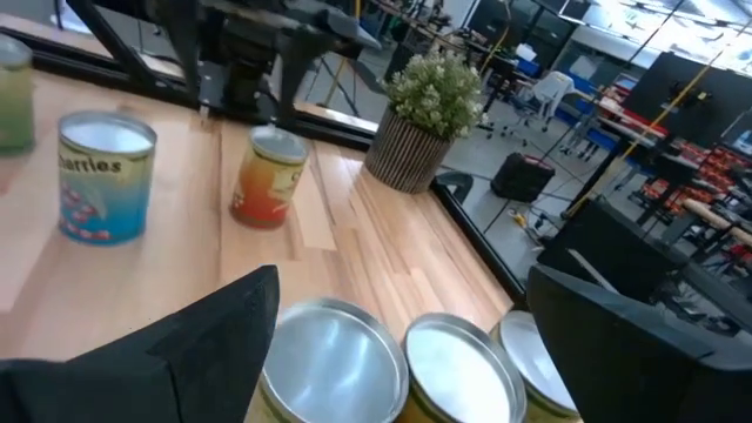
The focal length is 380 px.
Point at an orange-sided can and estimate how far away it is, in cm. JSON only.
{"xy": [275, 158], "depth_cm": 39.0}
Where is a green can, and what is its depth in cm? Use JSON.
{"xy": [19, 109], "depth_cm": 36.0}
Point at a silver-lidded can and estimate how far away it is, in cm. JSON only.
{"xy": [333, 381], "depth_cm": 16.0}
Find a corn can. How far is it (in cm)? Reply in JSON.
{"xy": [529, 341], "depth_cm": 23.5}
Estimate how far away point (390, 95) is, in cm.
62.0
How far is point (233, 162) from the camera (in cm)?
53.0
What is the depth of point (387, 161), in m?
0.658
